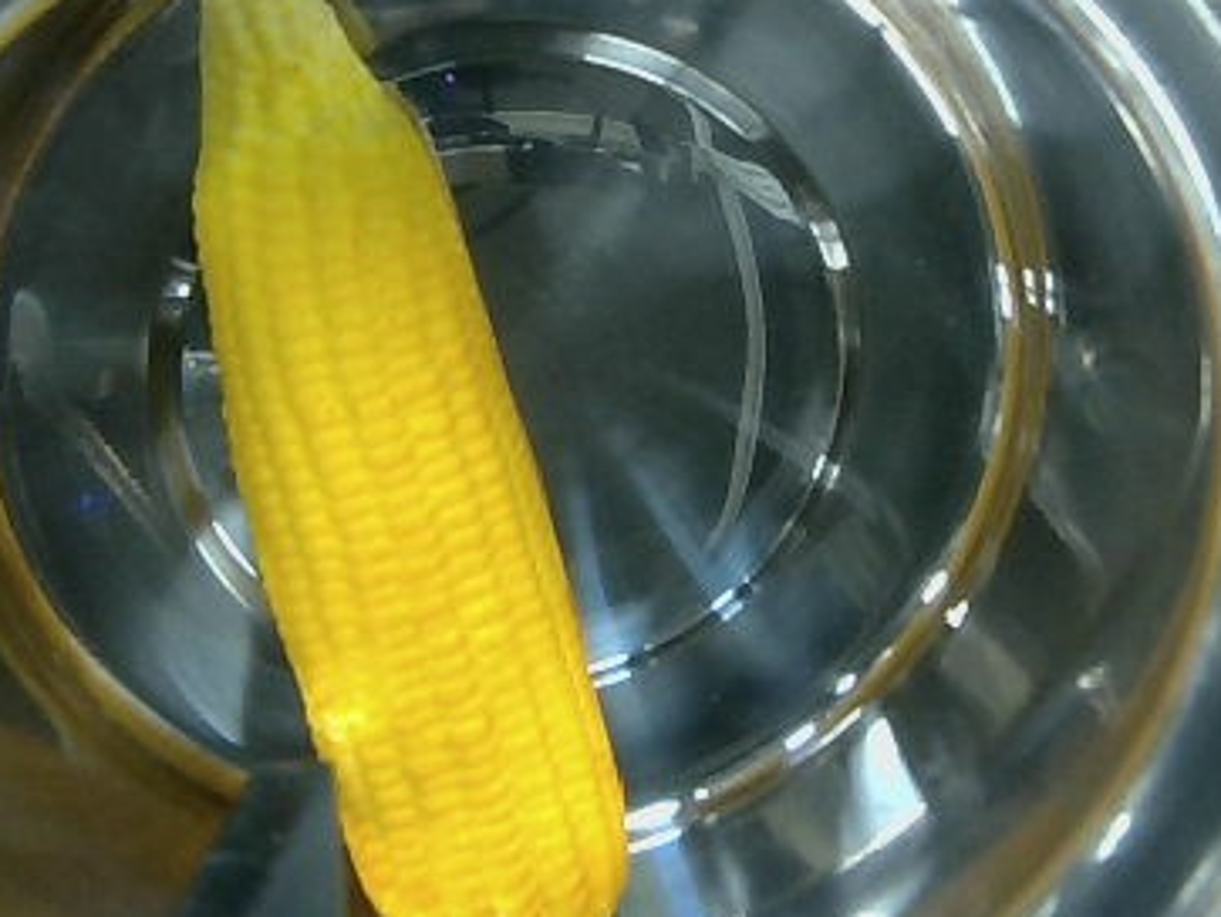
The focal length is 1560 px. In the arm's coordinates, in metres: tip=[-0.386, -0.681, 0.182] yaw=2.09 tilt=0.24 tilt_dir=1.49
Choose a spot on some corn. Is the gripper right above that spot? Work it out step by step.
Corn: pixel (413, 568)
Where the gripper would land: (590, 358)
Error right in the image ≈ -0.037 m
Error up in the image ≈ -0.012 m
Image right, in the arm's axes = (cos(yaw), sin(yaw)) = (cos(2.09), sin(2.09)) = (-0.496, 0.868)
Image up, in the arm's axes = (-sin(yaw), cos(yaw)) = (-0.868, -0.496)
Move = error right × image right + error up × image up = -0.037 × (-0.496, 0.868) + (-0.012) × (-0.868, -0.496) = (0.029, -0.026) m
Goal = tip + move = (-0.386, -0.681) + (0.029, -0.026) = (-0.357, -0.707) m
Distance to move = √(0.029² + (-0.026)²) = 0.039 m
Lined up (within 0.02 m)? 0.039 ≥ 0.02, so no
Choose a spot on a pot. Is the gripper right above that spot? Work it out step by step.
Pot: pixel (909, 203)
Where the gripper would land: (590, 358)
Error right in the image ≈ 0.054 m
Error up in the image ≈ 0.032 m
Image right, in the arm's axes = (cos(yaw), sin(yaw)) = (cos(2.09), sin(2.09)) = (-0.496, 0.868)
Image up, in the arm's axes = (-sin(yaw), cos(yaw)) = (-0.868, -0.496)
Move = error right × image right + error up × image up = 0.054 × (-0.496, 0.868) + 0.032 × (-0.868, -0.496) = (-0.055, 0.031) m
Goal = tip + move = (-0.386, -0.681) + (-0.055, 0.031) = (-0.441, -0.650) m
Distance to move = √((-0.055)² + 0.031²) = 0.063 m
Lined up (within 0.02 m)? 0.063 ≥ 0.02, so no
